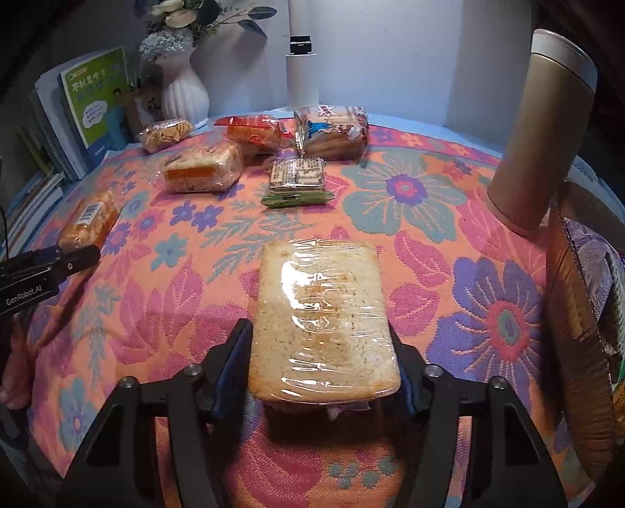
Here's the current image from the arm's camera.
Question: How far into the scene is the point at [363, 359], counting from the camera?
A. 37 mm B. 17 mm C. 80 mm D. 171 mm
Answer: C

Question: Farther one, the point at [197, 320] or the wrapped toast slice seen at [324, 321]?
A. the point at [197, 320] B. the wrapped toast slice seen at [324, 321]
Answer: A

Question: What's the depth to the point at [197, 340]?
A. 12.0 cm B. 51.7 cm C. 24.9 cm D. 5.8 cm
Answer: A

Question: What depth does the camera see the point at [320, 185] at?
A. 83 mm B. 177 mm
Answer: B

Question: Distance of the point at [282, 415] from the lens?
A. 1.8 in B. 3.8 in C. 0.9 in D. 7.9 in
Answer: B

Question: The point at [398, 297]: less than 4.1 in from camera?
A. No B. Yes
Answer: A

